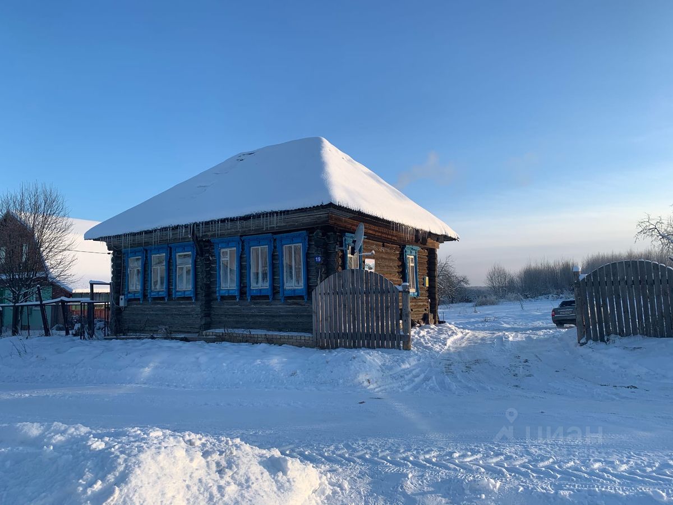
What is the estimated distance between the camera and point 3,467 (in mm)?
3924

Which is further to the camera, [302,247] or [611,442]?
[302,247]

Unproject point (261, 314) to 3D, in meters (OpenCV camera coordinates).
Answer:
(-2.22, 1.82, 13.49)

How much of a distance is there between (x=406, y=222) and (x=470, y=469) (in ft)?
35.2

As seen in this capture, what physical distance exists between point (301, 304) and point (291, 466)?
8967 mm

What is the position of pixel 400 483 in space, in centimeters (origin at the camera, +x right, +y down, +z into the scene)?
(56, 200, 397)

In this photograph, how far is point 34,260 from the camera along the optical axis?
23.9 meters

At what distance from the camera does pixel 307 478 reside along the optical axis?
387 cm

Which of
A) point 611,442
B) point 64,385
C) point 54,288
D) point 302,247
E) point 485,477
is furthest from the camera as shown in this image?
point 54,288

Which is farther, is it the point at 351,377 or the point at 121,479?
the point at 351,377

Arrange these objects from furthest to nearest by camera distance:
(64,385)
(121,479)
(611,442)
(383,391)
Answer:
(64,385), (383,391), (611,442), (121,479)

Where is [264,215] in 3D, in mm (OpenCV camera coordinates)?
(-2029, -1050, 12938)

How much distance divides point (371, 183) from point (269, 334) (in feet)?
22.7

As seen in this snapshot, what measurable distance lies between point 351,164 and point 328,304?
797 centimetres

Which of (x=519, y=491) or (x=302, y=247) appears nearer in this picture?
(x=519, y=491)

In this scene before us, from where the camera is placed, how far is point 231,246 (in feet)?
46.2

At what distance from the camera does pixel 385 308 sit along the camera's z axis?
35.2ft

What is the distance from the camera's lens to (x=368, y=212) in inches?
486

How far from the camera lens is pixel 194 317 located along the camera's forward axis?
14945 mm

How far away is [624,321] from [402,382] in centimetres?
521

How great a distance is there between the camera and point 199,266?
48.3ft

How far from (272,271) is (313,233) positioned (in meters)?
1.74

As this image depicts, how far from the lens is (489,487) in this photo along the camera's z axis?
12.5 feet
